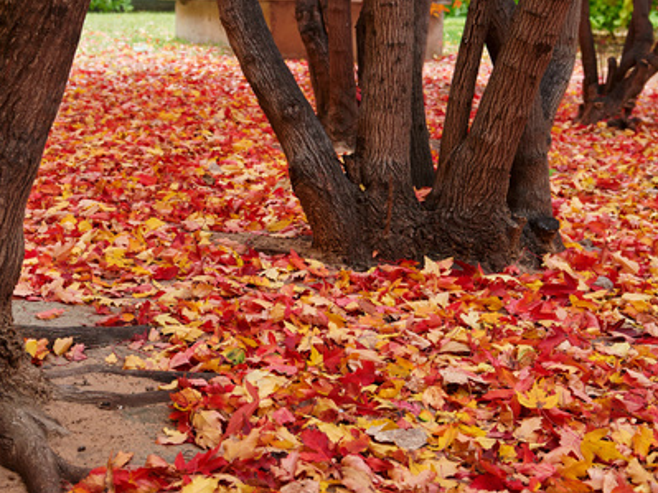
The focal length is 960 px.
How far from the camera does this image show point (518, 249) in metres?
4.27

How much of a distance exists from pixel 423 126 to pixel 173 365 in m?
2.04

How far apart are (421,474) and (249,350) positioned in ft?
2.87

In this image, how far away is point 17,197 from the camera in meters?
2.44

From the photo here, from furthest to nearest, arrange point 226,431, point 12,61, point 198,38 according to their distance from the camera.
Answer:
point 198,38, point 226,431, point 12,61

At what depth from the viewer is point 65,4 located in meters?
2.26

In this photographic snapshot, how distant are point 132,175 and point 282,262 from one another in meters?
1.98

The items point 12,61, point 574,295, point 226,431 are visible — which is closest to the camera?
point 12,61

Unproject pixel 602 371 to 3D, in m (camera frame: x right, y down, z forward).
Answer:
(0.86, 0.39, 3.31)

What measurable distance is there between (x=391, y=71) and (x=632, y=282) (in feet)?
4.28

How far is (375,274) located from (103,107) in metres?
5.35

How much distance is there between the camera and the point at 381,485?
2.57 meters

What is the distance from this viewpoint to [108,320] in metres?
3.54

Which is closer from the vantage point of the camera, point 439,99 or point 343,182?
point 343,182

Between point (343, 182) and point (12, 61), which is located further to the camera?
point (343, 182)

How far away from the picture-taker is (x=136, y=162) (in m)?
6.18

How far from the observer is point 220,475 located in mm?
2534

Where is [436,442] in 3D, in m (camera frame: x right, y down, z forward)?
(0.28, 0.53, 2.82)

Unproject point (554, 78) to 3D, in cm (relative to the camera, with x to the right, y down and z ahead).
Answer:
(101, -77, 447)

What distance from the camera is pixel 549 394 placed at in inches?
122

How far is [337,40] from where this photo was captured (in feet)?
18.7

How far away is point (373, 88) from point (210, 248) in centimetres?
103

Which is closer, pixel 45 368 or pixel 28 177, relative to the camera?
pixel 28 177
